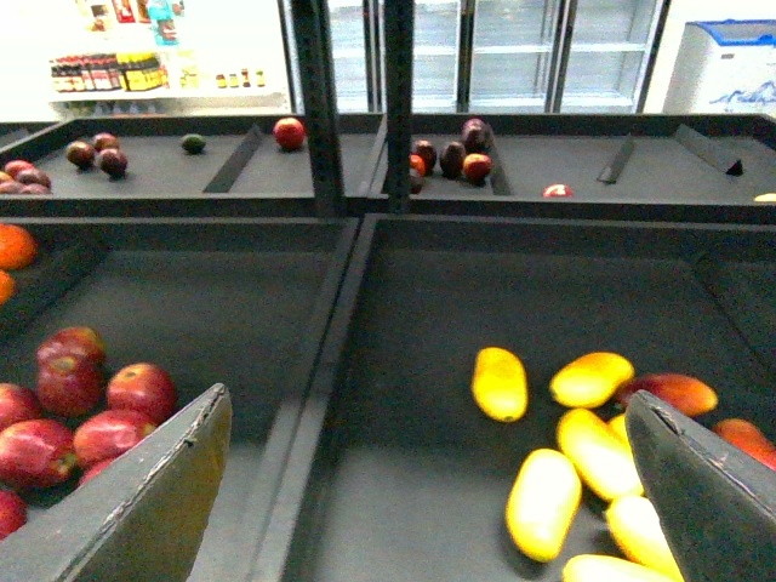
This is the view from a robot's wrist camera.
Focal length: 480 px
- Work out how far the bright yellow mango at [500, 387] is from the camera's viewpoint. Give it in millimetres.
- About 605 millimetres from the camera.
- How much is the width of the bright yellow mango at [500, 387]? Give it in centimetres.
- Approximately 7 centimetres.
